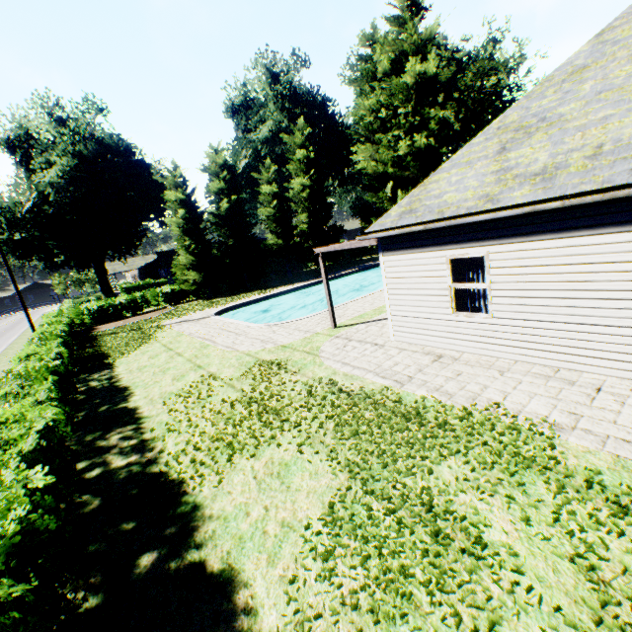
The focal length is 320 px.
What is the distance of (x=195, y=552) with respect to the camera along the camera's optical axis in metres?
4.03

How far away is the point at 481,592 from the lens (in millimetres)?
3031

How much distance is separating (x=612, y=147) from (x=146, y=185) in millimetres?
53840

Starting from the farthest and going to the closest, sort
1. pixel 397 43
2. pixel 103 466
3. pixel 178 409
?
pixel 397 43, pixel 178 409, pixel 103 466

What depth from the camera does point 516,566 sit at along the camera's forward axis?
10.4ft

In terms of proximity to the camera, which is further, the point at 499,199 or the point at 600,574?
the point at 499,199

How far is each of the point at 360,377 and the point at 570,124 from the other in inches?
273

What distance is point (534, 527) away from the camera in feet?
11.6

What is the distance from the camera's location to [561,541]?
3336 mm

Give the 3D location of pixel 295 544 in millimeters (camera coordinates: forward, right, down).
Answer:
(3871, -248, 2800)

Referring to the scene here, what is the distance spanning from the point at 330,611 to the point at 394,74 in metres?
41.0

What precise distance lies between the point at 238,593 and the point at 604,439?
207 inches

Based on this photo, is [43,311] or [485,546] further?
[43,311]

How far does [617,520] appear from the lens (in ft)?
11.3

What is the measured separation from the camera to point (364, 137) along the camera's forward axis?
3578 cm

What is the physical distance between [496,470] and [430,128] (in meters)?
34.2

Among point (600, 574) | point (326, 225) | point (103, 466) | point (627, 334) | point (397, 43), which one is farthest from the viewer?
point (326, 225)

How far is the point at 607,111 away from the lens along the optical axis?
5.99 metres

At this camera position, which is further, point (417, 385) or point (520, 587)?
point (417, 385)

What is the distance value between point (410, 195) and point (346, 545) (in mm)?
8290

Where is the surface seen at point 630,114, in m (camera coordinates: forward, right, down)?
(5.62, 5.59, -3.59)

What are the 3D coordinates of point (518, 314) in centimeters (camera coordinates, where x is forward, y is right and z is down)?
(693, 445, -3)

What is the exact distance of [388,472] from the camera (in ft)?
15.3
